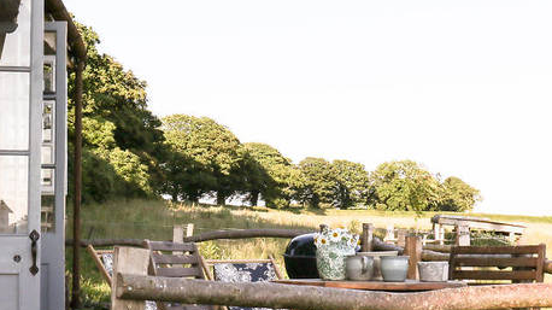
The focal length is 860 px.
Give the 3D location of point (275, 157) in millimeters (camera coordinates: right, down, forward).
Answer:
(-52, 167, 58611)

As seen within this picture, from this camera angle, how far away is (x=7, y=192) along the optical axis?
4326 mm

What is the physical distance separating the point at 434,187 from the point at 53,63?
13.9 m

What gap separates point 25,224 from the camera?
4.30 m

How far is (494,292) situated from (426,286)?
1.32 metres

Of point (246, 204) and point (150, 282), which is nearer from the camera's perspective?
point (150, 282)

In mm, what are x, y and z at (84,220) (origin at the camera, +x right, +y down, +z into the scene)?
(-4727, 1613, 20945)

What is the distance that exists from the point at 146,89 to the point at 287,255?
2557 centimetres

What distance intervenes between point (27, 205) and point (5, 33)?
918 mm

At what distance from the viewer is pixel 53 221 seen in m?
5.83

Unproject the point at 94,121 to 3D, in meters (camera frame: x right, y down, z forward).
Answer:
(-5.48, -1.02, 25.62)

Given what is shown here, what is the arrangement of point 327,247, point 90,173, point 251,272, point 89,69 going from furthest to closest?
point 89,69, point 90,173, point 251,272, point 327,247

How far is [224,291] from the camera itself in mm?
2643

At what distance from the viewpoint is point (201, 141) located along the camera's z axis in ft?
153

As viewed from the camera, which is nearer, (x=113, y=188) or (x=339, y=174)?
(x=113, y=188)

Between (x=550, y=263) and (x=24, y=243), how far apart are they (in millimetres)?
2818

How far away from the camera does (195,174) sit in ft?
147

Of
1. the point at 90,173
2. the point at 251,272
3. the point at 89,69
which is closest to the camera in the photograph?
the point at 251,272

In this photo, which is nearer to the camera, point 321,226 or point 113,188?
point 321,226

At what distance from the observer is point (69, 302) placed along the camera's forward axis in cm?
701

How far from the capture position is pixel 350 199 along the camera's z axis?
61.6 m

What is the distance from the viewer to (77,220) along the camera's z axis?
655 centimetres

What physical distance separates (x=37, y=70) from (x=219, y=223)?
2227 cm
